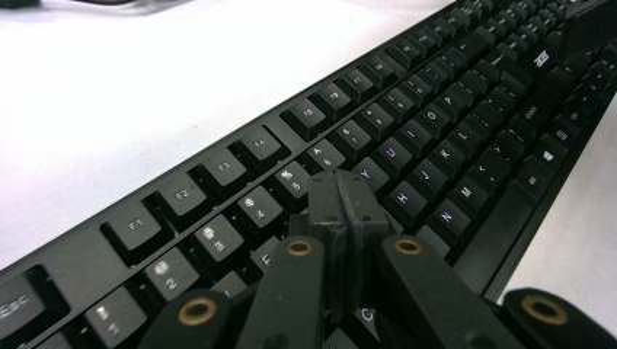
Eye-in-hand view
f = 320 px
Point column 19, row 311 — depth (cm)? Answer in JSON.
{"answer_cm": 9.2}

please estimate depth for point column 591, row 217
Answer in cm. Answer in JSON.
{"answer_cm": 18.1}

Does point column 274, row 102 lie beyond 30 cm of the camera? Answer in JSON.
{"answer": false}

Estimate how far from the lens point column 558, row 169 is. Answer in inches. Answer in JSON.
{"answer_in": 6.8}

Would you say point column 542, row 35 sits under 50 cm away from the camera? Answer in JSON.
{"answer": true}

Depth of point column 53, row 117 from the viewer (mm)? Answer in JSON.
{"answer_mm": 148}

